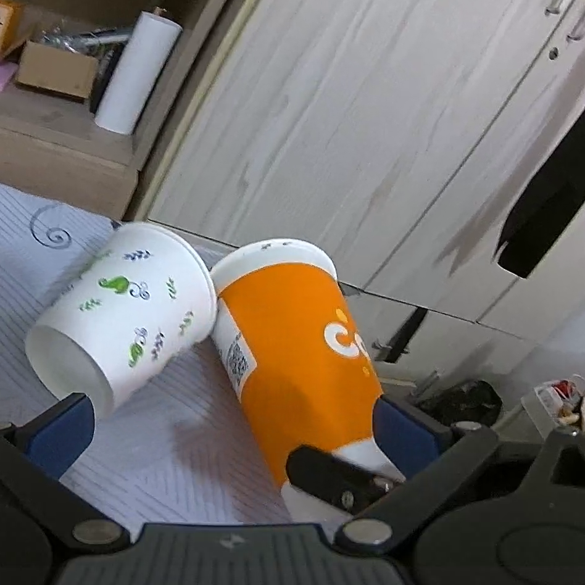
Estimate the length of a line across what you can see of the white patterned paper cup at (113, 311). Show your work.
True size ≈ 5.4 cm
Opposite edges: (76, 280), (168, 359)
Apparent size = √((168 - 76)² + (359 - 280)²) = 121 px
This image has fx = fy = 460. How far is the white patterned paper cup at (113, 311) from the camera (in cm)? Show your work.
Depth = focal length · true size / apparent size = 460 · 5.4 / 121 = 20.5 cm
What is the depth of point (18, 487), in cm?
6.9
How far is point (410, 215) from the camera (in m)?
0.647
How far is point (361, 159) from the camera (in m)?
0.569
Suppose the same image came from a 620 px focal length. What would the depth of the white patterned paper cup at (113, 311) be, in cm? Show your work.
Depth = focal length · true size / apparent size = 620 · 5.4 / 121 = 27.7 cm
